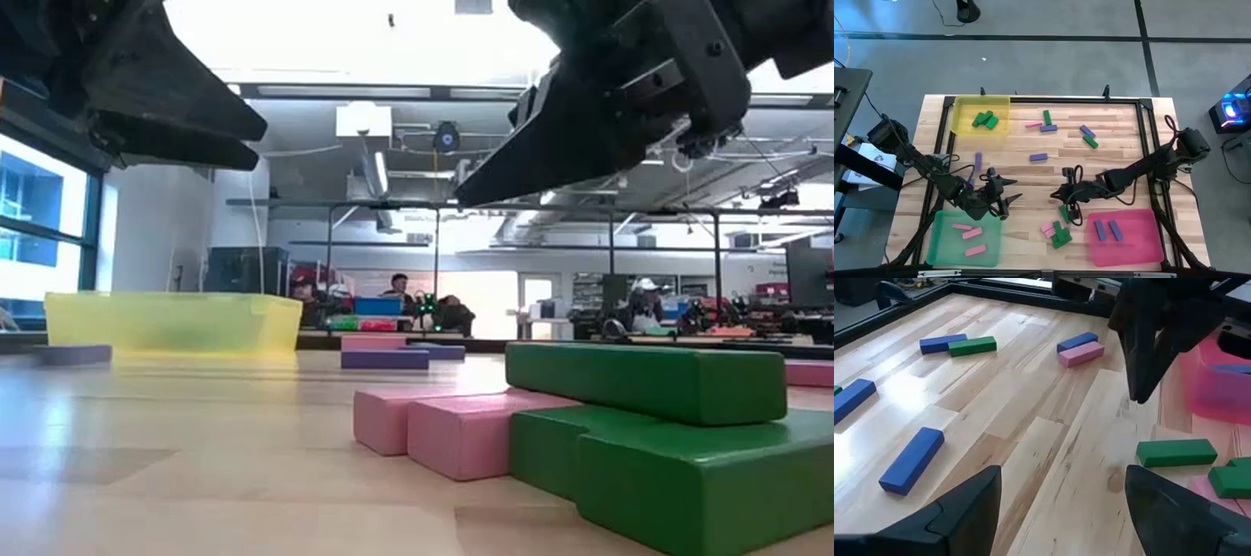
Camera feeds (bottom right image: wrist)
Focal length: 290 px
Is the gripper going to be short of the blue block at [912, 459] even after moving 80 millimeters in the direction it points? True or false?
true
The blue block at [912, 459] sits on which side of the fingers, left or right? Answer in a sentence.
Aligning the TCP with the blue block at [912, 459] requires a shift to the left.
